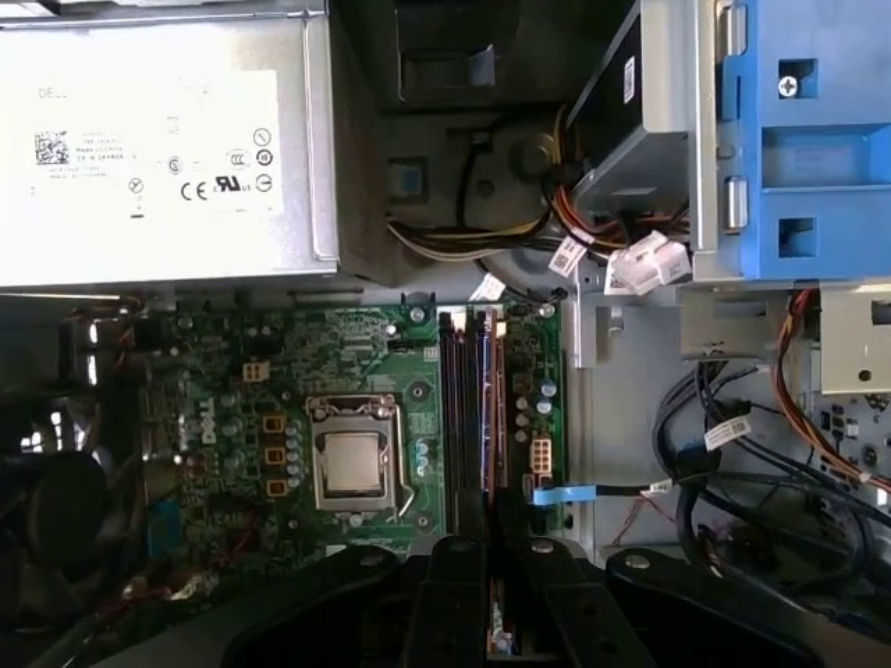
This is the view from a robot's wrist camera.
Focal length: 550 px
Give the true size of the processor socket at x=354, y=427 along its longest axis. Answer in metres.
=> 0.066 meters
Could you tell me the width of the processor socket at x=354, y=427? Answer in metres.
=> 0.047 meters
